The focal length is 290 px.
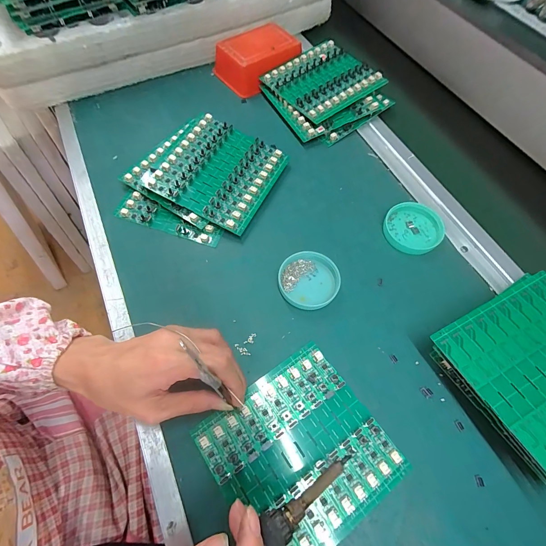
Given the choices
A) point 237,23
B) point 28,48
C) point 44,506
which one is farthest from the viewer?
point 237,23

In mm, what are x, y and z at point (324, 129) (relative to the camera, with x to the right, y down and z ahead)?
(72, -200, 426)

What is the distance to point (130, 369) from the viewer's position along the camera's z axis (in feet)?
0.68

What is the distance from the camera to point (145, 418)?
0.709 ft

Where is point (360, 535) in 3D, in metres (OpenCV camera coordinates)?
(0.069, 0.207, 0.217)

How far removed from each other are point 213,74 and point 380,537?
627 mm

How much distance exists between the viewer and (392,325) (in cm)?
30.1

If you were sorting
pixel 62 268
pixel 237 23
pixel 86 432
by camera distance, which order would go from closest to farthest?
1. pixel 86 432
2. pixel 237 23
3. pixel 62 268

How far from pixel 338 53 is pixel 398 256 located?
0.35 metres

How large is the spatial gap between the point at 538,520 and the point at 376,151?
0.42 metres

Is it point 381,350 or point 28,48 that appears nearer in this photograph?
point 381,350

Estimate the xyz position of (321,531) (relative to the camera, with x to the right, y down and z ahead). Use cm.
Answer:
(3.8, 20.3, 21.6)

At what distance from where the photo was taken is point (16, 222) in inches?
34.04

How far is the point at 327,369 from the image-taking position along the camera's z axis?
10.91 inches

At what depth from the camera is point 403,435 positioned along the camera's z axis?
0.25m

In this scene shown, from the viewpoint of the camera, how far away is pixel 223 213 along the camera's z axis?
0.35 m

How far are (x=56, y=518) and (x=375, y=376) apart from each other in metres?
0.32

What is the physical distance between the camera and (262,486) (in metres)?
0.23

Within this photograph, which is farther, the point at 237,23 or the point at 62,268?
the point at 62,268

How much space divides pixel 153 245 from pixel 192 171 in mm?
103

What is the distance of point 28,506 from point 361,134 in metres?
0.55

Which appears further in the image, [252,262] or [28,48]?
[28,48]

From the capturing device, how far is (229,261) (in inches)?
13.20
